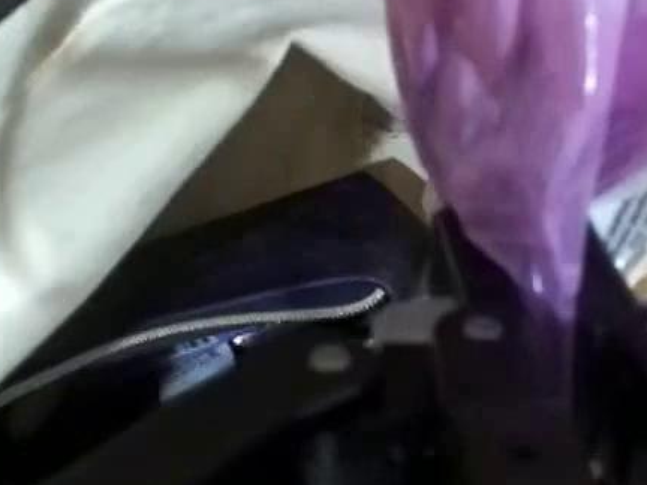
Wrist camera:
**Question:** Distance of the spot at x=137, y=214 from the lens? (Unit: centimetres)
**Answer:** About 22.4 cm.

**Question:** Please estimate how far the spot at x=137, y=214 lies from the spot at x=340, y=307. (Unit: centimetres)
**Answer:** About 10.5 cm, straight-line.

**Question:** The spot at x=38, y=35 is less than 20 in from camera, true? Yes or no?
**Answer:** yes

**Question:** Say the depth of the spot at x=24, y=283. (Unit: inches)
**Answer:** Depth: 8.8 in.

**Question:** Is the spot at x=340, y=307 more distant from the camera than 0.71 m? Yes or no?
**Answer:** no

